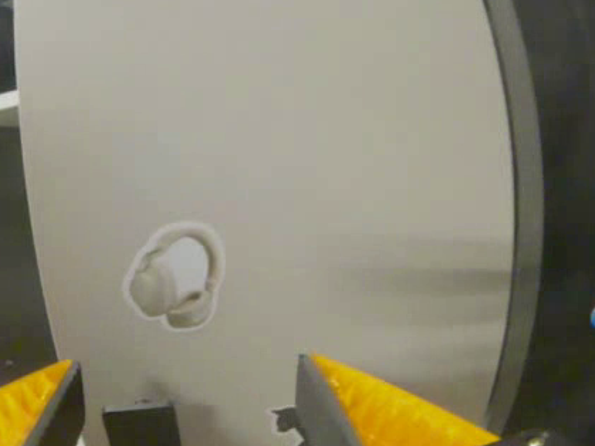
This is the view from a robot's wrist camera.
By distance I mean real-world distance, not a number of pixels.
Pixel x=537, y=9 is how far from pixel x=9, y=375?
about 852 millimeters
How far back from the lens is pixel x=2, y=129?
about 444 millimeters
Estimate how far from the lens pixel x=558, y=141 is.
about 539 millimeters
How far does pixel x=571, y=144 lie from the point of view of this shot?
about 537 millimeters
